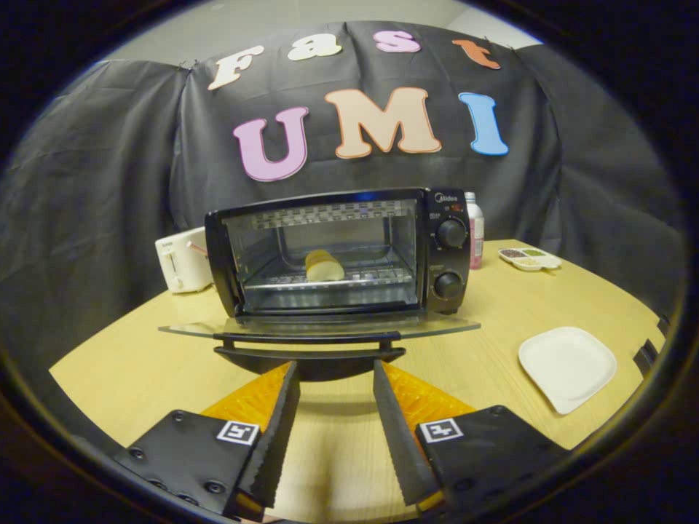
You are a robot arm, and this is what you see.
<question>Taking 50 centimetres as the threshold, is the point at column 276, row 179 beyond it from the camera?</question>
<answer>yes</answer>
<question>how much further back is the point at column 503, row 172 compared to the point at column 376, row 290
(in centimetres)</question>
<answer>about 31.8 centimetres</answer>
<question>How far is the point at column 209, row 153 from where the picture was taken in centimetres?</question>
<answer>about 72.3 centimetres</answer>
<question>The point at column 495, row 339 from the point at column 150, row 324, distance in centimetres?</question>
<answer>about 63.0 centimetres</answer>
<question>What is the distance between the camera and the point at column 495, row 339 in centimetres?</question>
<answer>about 25.8 centimetres</answer>
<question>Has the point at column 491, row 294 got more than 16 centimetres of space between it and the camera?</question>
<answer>yes</answer>
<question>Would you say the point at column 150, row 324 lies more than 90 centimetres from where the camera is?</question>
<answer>no</answer>
